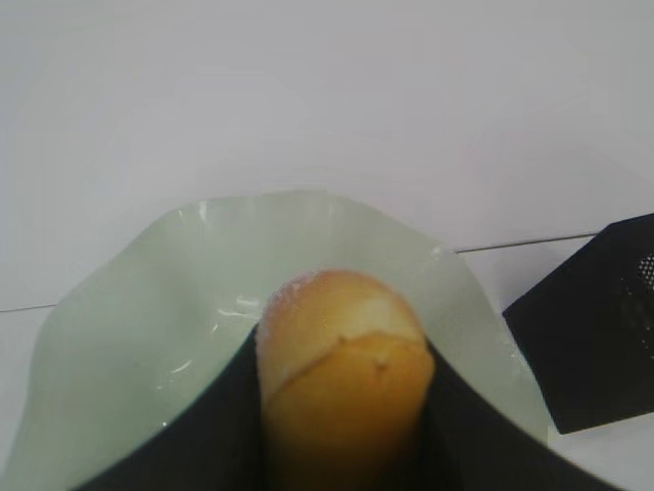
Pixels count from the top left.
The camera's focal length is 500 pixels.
Q1. What's the distance from my viewpoint to the spot at pixel (435, 365)? Reply in plain English.
A1. As far as I can tell, the spot at pixel (435, 365) is 9.7 cm from the camera.

Q2. Quick one: depth of the spot at pixel (310, 79)? Reply in plain English.
A2. Seen from the camera, the spot at pixel (310, 79) lies at a depth of 36.9 cm.

Q3. Please report the distance between the lens and the spot at pixel (58, 453). Reply in plain English.
A3. Measured from the camera, the spot at pixel (58, 453) is 20.0 cm away.

Q4. Of the two, the spot at pixel (117, 152) and the spot at pixel (452, 459), which one is farther back? Reply in plain English.
A4. As for the spot at pixel (117, 152) and the spot at pixel (452, 459), the farther away is the spot at pixel (117, 152).

Q5. distance from camera to the spot at pixel (102, 63)? Reply in plain English.
A5. Seen from the camera, the spot at pixel (102, 63) lies at a depth of 35.1 cm.

Q6. How far away does the spot at pixel (588, 24) sit from the point where this was shot? Reply in plain English.
A6. From the viewpoint of this photo, the spot at pixel (588, 24) is 44.1 cm away.

